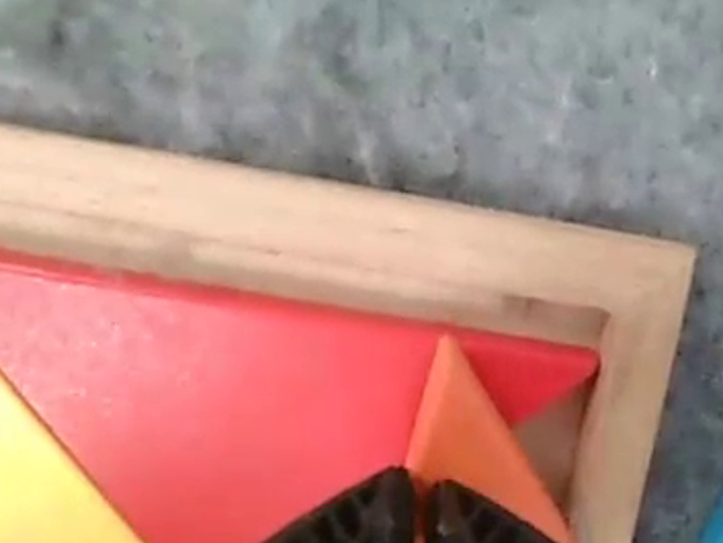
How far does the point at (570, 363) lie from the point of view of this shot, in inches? 5.1
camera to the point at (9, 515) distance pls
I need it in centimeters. 14.4
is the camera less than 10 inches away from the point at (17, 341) Yes.
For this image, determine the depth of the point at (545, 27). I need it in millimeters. 132
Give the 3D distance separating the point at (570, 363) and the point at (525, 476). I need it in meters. 0.017
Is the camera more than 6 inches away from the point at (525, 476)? No.
